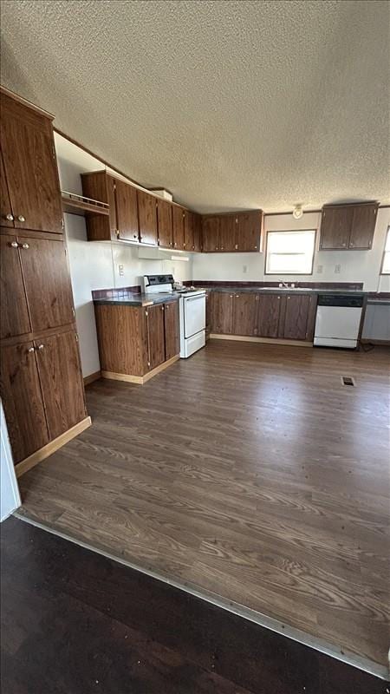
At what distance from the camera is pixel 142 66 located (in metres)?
2.10

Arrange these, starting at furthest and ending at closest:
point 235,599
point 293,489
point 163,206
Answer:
point 163,206 > point 293,489 > point 235,599

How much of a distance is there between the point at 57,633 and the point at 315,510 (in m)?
1.31

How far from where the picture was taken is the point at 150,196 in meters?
3.80

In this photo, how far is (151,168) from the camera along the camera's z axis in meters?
3.60

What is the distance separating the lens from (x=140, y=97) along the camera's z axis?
240 cm

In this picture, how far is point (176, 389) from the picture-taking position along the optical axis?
127 inches

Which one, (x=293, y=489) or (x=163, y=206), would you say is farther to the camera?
(x=163, y=206)

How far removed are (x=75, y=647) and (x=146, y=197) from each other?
4.01 m

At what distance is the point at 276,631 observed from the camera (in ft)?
3.50

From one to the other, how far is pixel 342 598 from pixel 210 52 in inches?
126

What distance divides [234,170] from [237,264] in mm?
2161

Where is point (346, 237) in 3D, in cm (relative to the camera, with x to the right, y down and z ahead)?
(245, -178, 466)

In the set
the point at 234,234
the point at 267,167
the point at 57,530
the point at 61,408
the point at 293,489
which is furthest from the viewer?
the point at 234,234

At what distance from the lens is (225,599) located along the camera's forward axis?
1177mm

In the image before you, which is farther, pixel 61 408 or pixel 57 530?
pixel 61 408

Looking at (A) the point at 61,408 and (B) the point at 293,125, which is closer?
(A) the point at 61,408

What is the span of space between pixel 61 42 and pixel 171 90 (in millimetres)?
809

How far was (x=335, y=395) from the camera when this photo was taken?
3070 millimetres

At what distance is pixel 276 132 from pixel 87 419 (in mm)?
3224

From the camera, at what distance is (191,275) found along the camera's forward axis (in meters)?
6.01

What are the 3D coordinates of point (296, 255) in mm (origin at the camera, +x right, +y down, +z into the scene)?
(1863, -1673, 5270)

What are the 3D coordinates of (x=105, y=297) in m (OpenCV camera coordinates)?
(-1.09, -0.61, 3.51)
